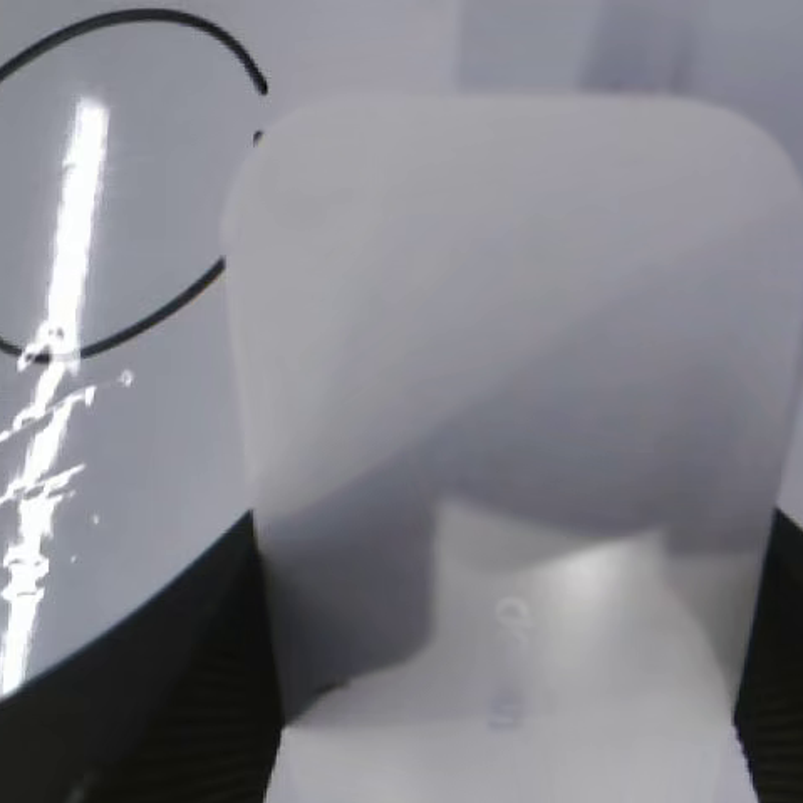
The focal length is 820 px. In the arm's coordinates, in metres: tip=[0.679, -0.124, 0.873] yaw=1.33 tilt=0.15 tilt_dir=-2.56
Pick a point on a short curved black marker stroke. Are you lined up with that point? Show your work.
Short curved black marker stroke: at (0, 342)
Where the gripper would land: (508, 544)
Offset right in the picture ≈ -0.115 m
Offset up in the picture ≈ 0.011 m
Picture right, in the arm's axes = (cos(yaw), sin(yaw)) = (cos(1.33), sin(1.33)) = (0.238, 0.971)
Picture up, in the arm's axes = (-sin(yaw), cos(yaw)) = (-0.971, 0.238)
Move = offset right × picture right + offset up × picture up = -0.115 × (0.238, 0.971) + 0.011 × (-0.971, 0.238) = (-0.038, -0.109) m
Goal = tip + move = (0.679, -0.124) + (-0.038, -0.109) = (0.641, -0.233) m
Distance to move = √((-0.038)² + (-0.109)²) = 0.115 m
Lined up (within 0.02 m)? 0.115 ≥ 0.02, so no
